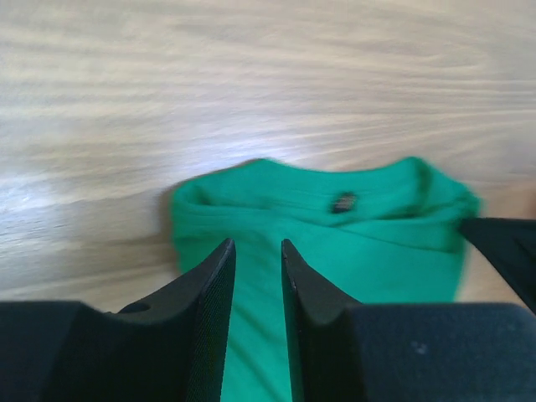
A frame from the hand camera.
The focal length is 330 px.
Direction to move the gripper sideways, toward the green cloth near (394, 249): right.
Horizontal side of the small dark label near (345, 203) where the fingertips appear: left
